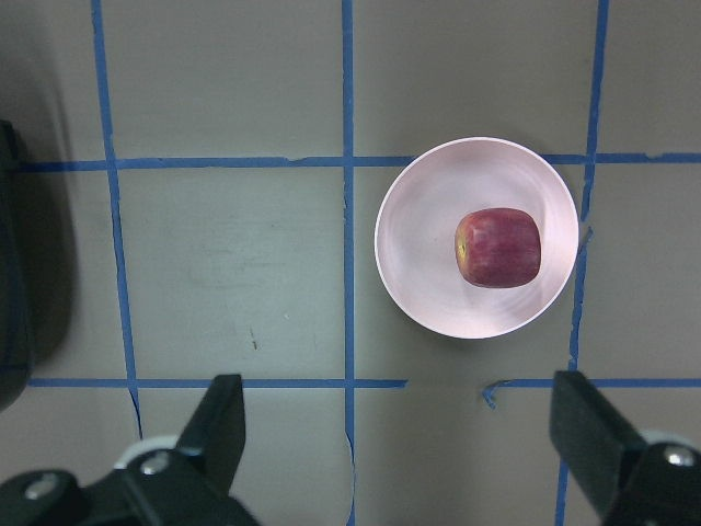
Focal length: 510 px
[request] How far does the hand need to go straight ahead to be even with the apple at pixel (497,240)? Report lengths in centimetres.
[reply] About 29.4 cm.
[request] how much to move the arm left or right and up or down so it lines up with the bowl at pixel (471,174)
Report lengths in centimetres.
[reply] 9.0 cm to the right and 5.1 cm up.
[request] What lateral offset do the fingertips have to make up to be aligned with the apple at pixel (497,240)? Report lengths in centimetres.
[reply] 10.2 cm to the right.
[request] What forward distance along the gripper's pointing direction separates the fingertips from the bowl at pixel (471,174)? Report lengths in centimetres.
[reply] About 36.3 cm.
